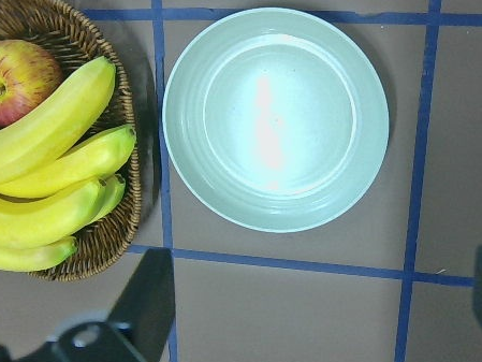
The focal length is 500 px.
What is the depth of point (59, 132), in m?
0.404
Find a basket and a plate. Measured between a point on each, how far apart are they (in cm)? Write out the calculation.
Basket: at (12, 11), depth: about 44.3 cm
Plate: at (274, 115), depth: about 44.7 cm
Difference in the image plane: about 24.9 cm
Depth difference = 44.7 - 44.3 = 0.4 cm
Straight-line distance = sqrt(difference in the image plane^2 + depth difference^2) = sqrt(24.9^2 + 0.4^2) = 24.9 cm
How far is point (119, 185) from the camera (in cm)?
44.7
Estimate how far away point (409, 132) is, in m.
0.439
